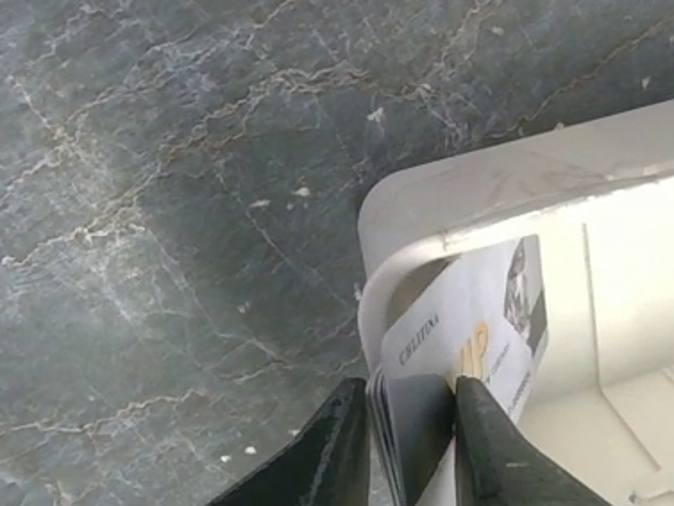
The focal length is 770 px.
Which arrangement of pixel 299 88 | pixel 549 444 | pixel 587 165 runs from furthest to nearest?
pixel 549 444 → pixel 299 88 → pixel 587 165

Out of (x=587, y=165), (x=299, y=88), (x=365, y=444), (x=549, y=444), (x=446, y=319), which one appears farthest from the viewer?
(x=549, y=444)

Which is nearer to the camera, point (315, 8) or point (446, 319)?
point (446, 319)

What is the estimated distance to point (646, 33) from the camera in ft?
0.64

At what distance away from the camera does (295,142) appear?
0.19 m

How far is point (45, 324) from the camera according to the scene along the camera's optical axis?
199 mm

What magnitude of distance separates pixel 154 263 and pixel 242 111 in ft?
0.14

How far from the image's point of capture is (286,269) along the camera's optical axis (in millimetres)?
203

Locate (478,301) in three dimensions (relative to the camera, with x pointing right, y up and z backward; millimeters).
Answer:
(29, -10, -155)

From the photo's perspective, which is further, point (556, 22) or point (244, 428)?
point (244, 428)

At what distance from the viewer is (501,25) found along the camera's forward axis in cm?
18.8

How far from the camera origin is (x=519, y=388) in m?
0.18

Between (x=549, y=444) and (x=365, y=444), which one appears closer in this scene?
(x=365, y=444)

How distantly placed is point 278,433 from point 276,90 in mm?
96

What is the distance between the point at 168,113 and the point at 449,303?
0.08 meters

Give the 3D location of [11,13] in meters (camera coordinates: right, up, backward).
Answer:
(-0.067, 0.050, -0.172)

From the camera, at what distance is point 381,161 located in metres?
0.20

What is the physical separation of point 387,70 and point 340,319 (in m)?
0.07

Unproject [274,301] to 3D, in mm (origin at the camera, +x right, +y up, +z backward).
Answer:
(-16, -13, -206)

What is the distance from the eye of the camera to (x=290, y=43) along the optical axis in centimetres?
18.2

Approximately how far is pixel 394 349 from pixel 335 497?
0.04 metres

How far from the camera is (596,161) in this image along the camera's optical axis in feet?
0.55

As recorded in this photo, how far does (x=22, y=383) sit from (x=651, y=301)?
17.4 centimetres
